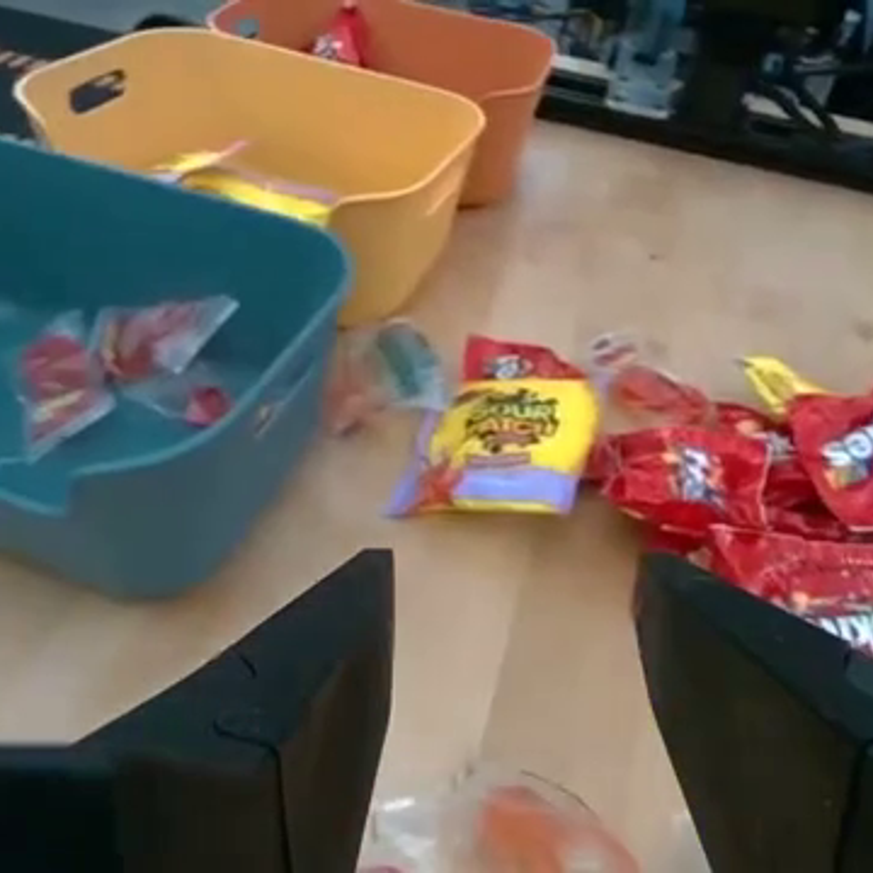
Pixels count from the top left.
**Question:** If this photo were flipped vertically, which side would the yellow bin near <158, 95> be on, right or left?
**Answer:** Left.

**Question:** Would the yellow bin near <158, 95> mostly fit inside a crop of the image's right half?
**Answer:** No.

